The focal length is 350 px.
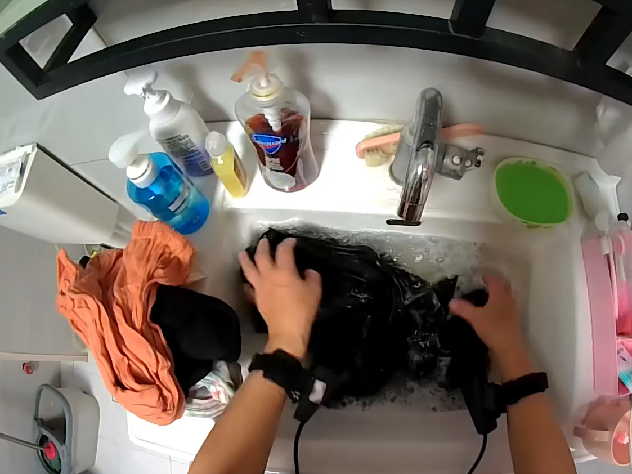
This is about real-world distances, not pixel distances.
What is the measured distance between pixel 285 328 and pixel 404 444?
206 millimetres

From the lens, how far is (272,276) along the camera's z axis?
419 millimetres

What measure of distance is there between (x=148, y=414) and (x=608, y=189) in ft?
2.466

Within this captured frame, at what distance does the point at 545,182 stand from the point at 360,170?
0.998 ft

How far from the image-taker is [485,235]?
0.527 metres

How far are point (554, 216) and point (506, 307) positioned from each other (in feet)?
0.710

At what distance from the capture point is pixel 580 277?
0.410m

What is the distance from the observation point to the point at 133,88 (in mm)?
318

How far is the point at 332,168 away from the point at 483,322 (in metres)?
0.300

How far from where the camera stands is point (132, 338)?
1.001 feet

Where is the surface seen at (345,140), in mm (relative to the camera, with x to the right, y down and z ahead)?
(41, -142, 493)

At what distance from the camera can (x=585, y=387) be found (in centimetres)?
35.8

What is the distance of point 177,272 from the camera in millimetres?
382

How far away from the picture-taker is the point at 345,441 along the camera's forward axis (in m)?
0.369

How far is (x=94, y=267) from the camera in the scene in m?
0.362

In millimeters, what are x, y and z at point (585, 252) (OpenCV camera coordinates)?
(415, 13, 416)

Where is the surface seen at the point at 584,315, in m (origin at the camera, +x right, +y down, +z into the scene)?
(0.398, 0.109, 0.391)
